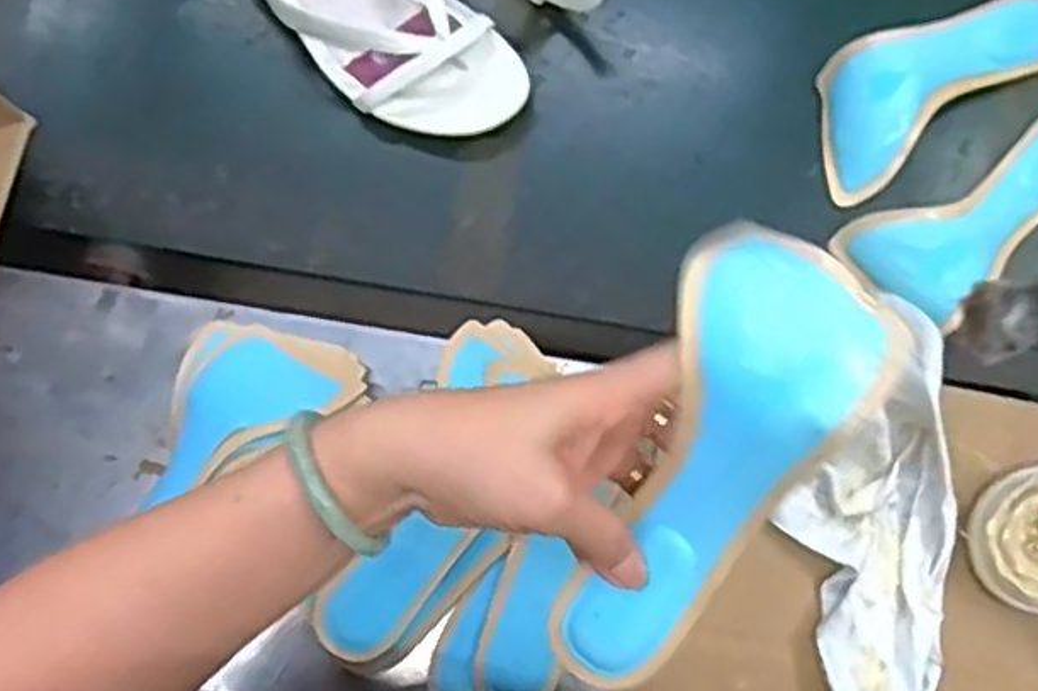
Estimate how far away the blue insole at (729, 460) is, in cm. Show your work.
Edge pixels: (783, 234), (617, 690)
True size ≈ 18.5 cm
Apparent size = √((783 − 617)² + (690 − 234)²) = 485 px
Focal length ≈ 1000 px
Depth = focal length × true size / apparent size = 1000 × 18.5 / 485 = 38.1 cm
